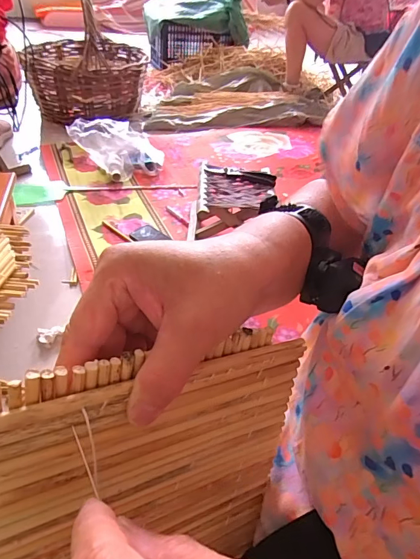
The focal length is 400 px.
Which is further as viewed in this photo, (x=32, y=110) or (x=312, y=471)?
(x=32, y=110)

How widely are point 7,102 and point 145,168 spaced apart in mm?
464

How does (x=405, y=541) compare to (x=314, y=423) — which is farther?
(x=314, y=423)

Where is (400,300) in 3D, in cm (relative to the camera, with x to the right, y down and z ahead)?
(10.3, 1.1, 21.8)

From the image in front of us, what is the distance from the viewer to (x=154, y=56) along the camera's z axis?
2253mm

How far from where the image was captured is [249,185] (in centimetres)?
113.7

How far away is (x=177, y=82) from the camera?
80.30 inches

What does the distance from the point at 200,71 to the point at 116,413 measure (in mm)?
2202

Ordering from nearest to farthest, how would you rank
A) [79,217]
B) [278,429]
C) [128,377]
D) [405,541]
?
[128,377] → [405,541] → [278,429] → [79,217]

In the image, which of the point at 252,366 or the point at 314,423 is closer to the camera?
the point at 252,366

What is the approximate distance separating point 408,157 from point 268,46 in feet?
8.281

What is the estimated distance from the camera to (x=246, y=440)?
263 mm

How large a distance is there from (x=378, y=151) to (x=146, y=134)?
1.648 metres

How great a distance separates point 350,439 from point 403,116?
0.661 feet

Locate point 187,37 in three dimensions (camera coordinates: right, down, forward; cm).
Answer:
(-12.1, -132.9, 220.1)

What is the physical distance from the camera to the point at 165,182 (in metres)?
1.432

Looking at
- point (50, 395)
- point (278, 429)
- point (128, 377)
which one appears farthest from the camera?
point (278, 429)

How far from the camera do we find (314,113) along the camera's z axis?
203.1cm

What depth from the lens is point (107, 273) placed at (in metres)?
0.191

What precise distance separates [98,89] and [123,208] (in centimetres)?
61.3

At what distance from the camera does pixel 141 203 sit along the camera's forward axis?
1.309 meters

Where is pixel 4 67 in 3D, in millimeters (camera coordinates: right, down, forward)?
(-570, -588, 1115)

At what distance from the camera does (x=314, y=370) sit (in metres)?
0.272
